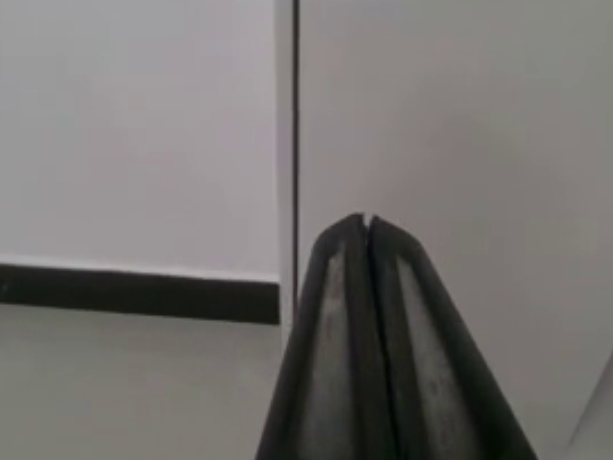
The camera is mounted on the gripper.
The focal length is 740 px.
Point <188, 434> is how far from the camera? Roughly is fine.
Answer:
30 inches.
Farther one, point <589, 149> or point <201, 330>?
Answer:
Point <201, 330>.
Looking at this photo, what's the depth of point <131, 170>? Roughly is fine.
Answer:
29 inches.
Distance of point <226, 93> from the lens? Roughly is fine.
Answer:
27 inches.
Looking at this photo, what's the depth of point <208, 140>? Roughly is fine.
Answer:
28 inches.
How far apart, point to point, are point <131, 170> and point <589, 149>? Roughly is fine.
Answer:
19 inches.
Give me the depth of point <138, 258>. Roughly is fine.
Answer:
32 inches.
